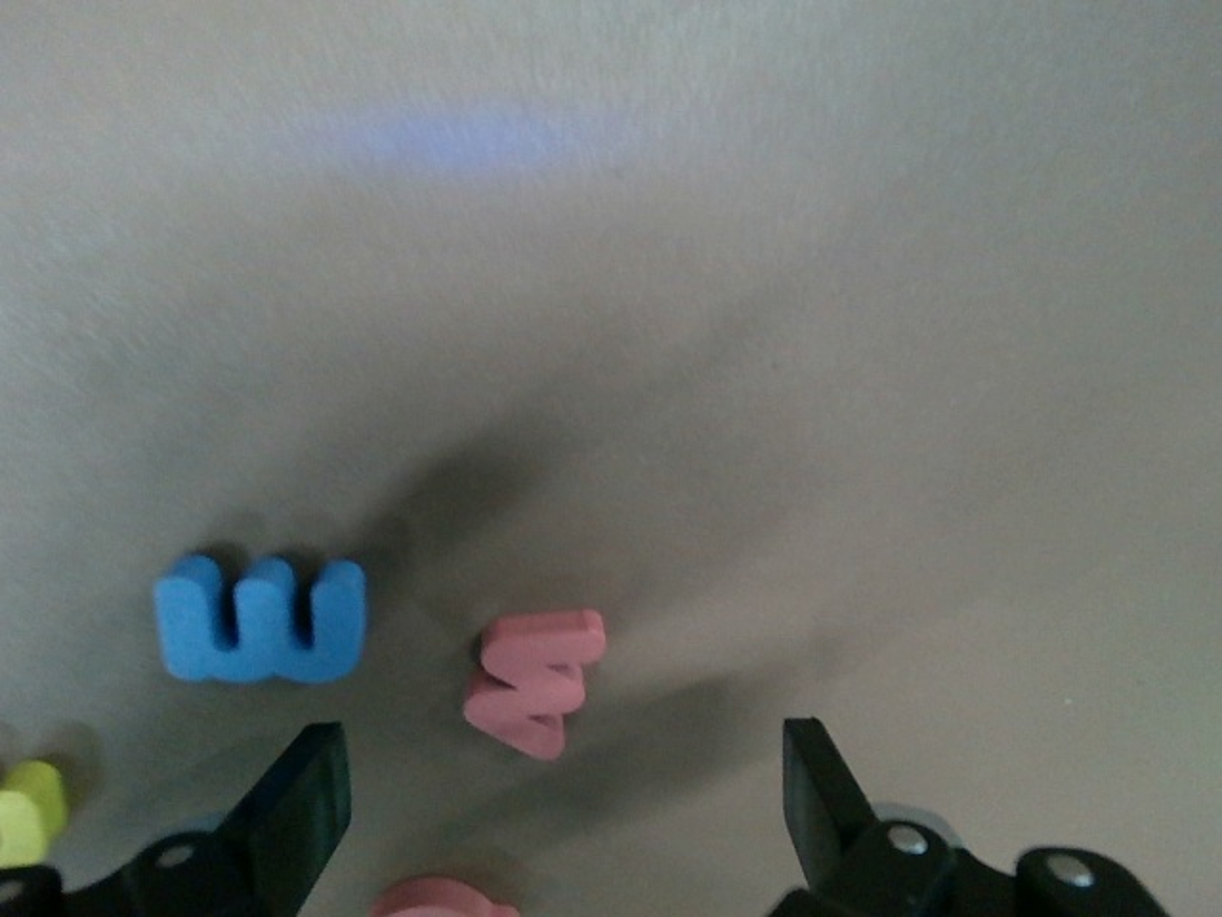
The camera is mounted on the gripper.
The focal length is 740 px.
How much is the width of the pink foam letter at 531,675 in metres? 0.024
